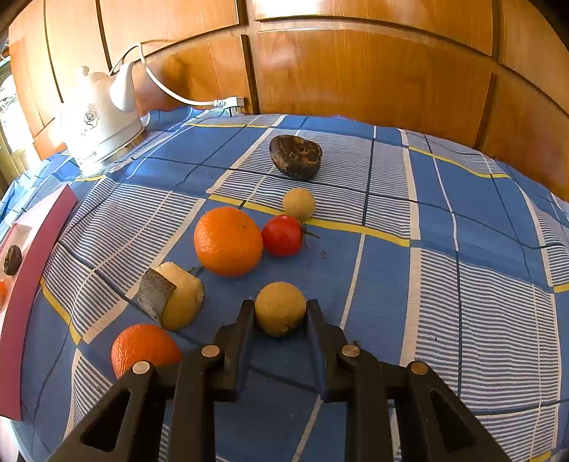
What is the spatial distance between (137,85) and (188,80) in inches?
6.23

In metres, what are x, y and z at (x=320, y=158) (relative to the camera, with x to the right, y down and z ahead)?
(0.033, -0.067, 0.204)

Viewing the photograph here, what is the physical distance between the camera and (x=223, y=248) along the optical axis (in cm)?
11.9

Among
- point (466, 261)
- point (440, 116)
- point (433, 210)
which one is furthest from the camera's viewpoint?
point (440, 116)

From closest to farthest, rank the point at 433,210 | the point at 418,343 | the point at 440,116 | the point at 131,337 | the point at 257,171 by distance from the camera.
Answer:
the point at 131,337 → the point at 418,343 → the point at 433,210 → the point at 257,171 → the point at 440,116

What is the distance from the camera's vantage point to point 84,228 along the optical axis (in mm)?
175

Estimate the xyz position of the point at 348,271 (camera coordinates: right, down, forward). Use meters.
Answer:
(0.039, 0.024, 0.137)

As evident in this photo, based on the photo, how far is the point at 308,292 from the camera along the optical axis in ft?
0.42

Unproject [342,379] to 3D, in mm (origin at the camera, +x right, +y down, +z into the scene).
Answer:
(20, 50, 65)

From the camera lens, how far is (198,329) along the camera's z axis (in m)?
0.12

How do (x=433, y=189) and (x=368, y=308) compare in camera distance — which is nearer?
(x=368, y=308)

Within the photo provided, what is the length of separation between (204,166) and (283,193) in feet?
0.33

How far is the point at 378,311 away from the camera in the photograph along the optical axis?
4.60 inches

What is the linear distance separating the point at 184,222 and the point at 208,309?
3.21 inches

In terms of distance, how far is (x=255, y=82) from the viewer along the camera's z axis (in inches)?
13.18

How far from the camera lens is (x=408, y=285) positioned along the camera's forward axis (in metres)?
0.13

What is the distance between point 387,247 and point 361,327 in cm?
6.1

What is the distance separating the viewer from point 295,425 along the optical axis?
0.257 ft

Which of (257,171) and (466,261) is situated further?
(257,171)

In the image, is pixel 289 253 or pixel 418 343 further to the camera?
pixel 289 253

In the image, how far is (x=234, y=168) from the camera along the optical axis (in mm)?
225

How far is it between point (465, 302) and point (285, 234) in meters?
0.13

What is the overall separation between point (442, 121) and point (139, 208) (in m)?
0.42
